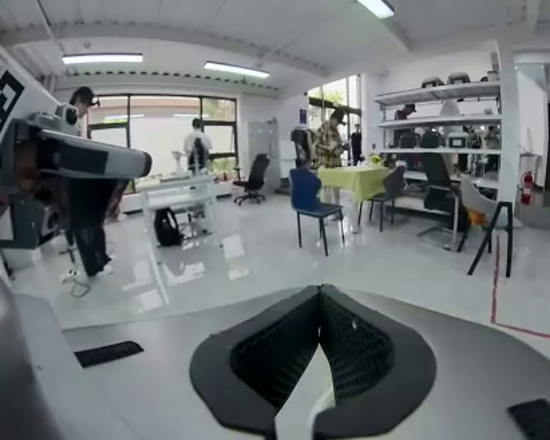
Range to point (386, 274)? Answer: 1.43 metres
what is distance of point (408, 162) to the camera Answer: 2.73 metres
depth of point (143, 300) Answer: 1.47 metres
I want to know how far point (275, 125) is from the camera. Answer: 4.85 metres
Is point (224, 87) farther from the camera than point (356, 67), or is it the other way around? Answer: Point (224, 87)
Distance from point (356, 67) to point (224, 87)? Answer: 3.03 metres
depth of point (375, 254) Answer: 1.75 metres
